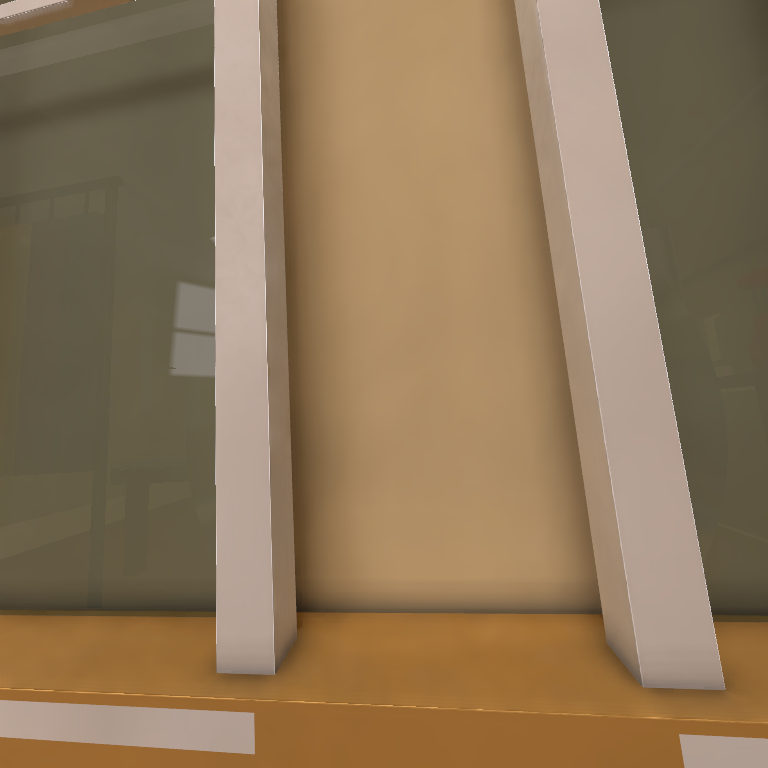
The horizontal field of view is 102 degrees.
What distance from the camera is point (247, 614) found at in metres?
0.347

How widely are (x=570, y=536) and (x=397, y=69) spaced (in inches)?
31.94

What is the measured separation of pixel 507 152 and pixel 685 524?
1.834 ft

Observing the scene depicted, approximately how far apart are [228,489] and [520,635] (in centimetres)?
38.9

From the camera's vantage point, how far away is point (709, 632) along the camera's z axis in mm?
288

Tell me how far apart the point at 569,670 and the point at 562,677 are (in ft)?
0.045

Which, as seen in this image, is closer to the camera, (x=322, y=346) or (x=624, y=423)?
(x=624, y=423)

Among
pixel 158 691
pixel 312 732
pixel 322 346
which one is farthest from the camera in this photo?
pixel 322 346

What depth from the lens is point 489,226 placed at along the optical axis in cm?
49.4

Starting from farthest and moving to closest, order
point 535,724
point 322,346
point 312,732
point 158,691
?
point 322,346
point 158,691
point 312,732
point 535,724

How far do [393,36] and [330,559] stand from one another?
35.42 inches

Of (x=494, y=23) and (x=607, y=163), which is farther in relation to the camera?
(x=494, y=23)

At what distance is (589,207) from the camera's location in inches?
13.67

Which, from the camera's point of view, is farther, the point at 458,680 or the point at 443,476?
the point at 443,476

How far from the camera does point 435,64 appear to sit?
53.9 cm

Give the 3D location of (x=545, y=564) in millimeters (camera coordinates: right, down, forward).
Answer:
(224, 250, 429)

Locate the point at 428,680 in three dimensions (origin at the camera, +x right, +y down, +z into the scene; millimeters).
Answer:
(45, 302, 315)

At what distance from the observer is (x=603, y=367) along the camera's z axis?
0.327m

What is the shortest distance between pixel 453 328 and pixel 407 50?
514 millimetres

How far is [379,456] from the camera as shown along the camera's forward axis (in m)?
0.476

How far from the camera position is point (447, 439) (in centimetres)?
46.6

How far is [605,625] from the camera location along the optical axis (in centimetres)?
34.8

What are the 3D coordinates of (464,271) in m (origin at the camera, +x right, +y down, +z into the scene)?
(0.128, -0.178, 0.491)
